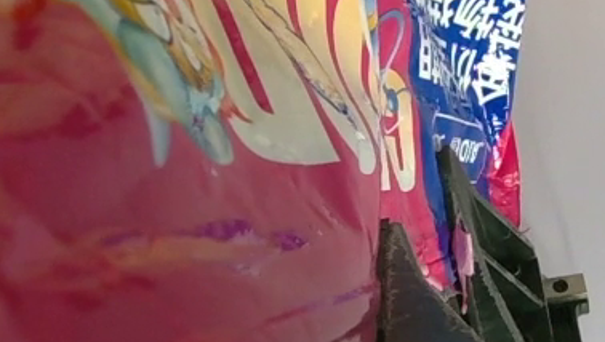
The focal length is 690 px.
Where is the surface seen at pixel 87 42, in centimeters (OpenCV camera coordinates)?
(-1.9, -1.2, 6.5)

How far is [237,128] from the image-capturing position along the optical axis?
8.0 cm

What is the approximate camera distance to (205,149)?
7.3 cm

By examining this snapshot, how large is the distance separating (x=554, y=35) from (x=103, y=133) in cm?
71.9

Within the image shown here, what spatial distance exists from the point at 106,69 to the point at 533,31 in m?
0.721

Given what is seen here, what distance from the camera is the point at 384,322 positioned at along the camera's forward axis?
9.2cm

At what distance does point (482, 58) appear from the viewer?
236 mm

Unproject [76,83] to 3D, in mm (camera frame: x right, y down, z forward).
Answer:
(-19, -8, 63)

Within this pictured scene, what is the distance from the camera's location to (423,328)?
89 mm

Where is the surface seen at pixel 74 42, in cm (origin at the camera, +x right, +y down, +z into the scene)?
(-2.0, -1.2, 6.4)

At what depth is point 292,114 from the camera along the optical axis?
0.298 feet

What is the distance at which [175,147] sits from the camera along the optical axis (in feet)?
0.229

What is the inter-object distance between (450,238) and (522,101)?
0.558 meters

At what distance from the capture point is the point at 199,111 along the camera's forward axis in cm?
7.5

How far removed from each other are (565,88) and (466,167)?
0.521m

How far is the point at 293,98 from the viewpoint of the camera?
0.305ft
